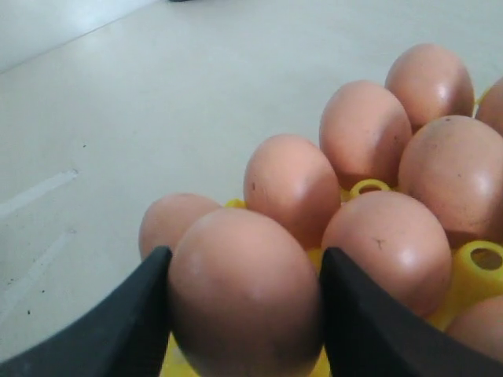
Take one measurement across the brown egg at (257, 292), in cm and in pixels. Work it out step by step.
Actual size ≈ 3.8 cm
Opposite edges: (170, 292), (319, 292)
Size in the image = 319 − 170 = 149 px
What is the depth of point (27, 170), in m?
0.367
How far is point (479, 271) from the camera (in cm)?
12.4
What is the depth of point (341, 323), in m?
0.097
